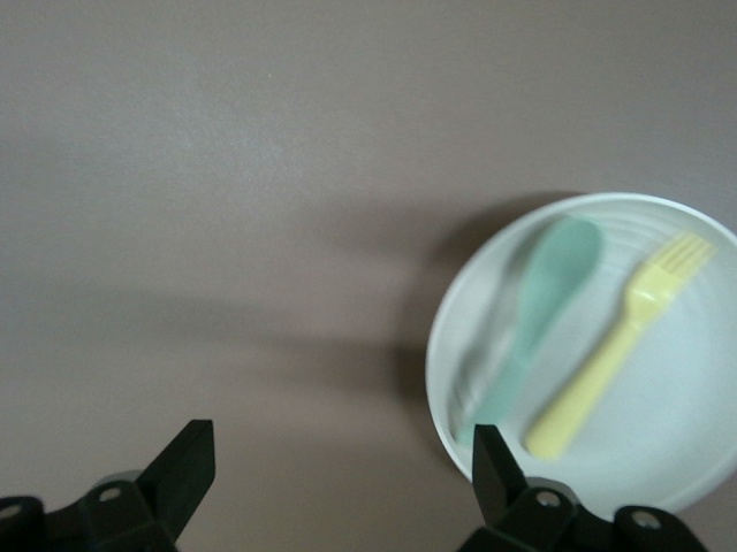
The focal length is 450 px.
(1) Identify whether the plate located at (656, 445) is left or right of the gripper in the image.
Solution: right
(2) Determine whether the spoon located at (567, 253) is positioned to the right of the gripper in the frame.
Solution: Yep.
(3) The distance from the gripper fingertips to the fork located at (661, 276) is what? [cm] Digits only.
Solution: 21.7
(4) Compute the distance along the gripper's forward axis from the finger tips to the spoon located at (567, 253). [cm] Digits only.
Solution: 9.9
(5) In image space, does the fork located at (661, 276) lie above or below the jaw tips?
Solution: Above.
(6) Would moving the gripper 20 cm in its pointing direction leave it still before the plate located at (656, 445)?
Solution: Nope.
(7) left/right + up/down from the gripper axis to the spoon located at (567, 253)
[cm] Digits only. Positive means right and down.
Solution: (12.3, -7.0)
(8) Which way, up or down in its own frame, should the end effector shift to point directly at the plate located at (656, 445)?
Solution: down
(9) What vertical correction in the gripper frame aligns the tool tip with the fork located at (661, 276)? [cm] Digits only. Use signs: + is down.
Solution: -5.6
